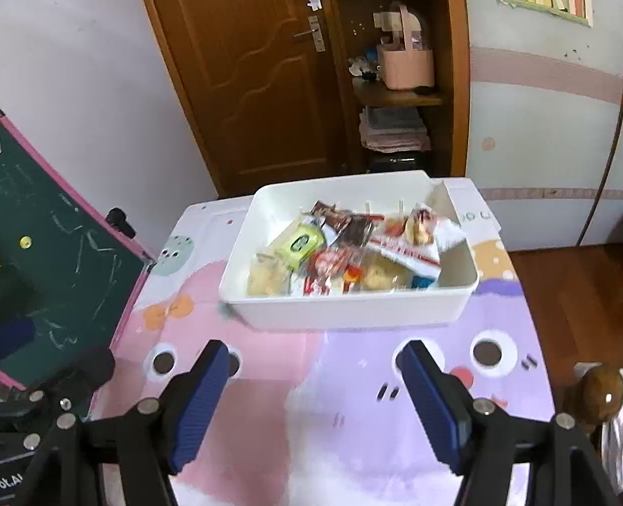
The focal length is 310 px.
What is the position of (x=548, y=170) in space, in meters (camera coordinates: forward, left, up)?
(0.886, -0.910, 0.329)

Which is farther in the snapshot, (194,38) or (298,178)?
(298,178)

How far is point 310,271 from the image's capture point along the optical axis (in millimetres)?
412

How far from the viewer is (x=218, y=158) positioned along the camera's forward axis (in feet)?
5.631

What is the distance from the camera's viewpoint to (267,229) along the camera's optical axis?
535mm

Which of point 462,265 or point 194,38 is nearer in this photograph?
point 462,265

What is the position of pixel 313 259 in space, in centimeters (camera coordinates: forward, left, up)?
(41.4, -0.3, -0.9)

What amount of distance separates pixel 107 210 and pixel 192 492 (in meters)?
1.037

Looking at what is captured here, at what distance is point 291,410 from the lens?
1.080ft

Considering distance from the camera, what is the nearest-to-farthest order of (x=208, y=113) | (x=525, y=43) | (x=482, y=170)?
(x=525, y=43), (x=482, y=170), (x=208, y=113)

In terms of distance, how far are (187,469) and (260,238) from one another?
0.372m

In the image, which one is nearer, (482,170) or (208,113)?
(482,170)

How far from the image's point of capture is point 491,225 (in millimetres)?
469

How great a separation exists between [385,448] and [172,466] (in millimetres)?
288

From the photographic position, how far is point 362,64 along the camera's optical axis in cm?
115.5

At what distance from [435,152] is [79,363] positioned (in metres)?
1.244

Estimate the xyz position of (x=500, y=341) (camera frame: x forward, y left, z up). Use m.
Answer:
(0.326, -0.242, -0.112)

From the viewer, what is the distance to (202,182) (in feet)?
5.526

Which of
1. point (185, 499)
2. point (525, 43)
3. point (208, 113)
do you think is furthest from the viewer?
point (208, 113)

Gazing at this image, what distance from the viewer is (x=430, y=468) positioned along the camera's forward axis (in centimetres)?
24.6

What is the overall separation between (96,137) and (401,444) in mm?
1266

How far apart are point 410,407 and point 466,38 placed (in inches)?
35.68

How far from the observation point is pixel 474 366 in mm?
314
